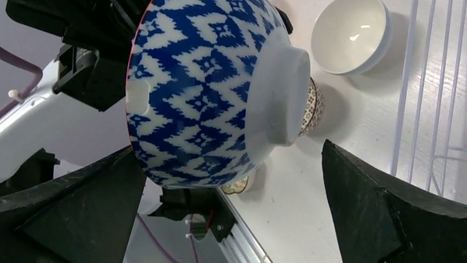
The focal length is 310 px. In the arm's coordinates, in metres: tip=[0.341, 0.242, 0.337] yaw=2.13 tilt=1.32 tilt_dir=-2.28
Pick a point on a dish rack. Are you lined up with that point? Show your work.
Dish rack: pixel (440, 150)
Going straight down, the gripper lands at: (234, 148)
Error right in the picture ≈ -0.012 m (measured parallel to the ground, though from here the point appears right of the landing spot)
Error up in the picture ≈ 0.038 m
Picture right, in the arm's axes = (cos(yaw), sin(yaw)) = (cos(2.13), sin(2.13)) = (-0.531, 0.848)
Picture up, in the arm's axes = (-sin(yaw), cos(yaw)) = (-0.848, -0.531)
Move = error right × picture right + error up × picture up = -0.012 × (-0.531, 0.848) + 0.038 × (-0.848, -0.531) = (-0.026, -0.030) m
Target = tip + move = (0.341, 0.242) + (-0.026, -0.030) = (0.315, 0.212) m
Distance to move = √((-0.026)² + (-0.030)²) = 0.040 m
Lined up (within 0.02 m)? 0.040 ≥ 0.02, so no
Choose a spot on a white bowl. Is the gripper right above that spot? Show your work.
White bowl: pixel (352, 30)
Going straight down, the gripper lands at: (234, 148)
Error right in the picture ≈ -0.089 m (measured parallel to the ground, though from here the point appears right of the landing spot)
Error up in the picture ≈ 0.227 m
Picture right, in the arm's axes = (cos(yaw), sin(yaw)) = (cos(2.13), sin(2.13)) = (-0.531, 0.848)
Picture up, in the arm's axes = (-sin(yaw), cos(yaw)) = (-0.848, -0.531)
Move = error right × picture right + error up × picture up = -0.089 × (-0.531, 0.848) + 0.227 × (-0.848, -0.531) = (-0.145, -0.196) m
Target = tip + move = (0.341, 0.242) + (-0.145, -0.196) = (0.196, 0.046) m
Distance to move = √((-0.145)² + (-0.196)²) = 0.244 m
Lined up (within 0.02 m)? 0.244 ≥ 0.02, so no
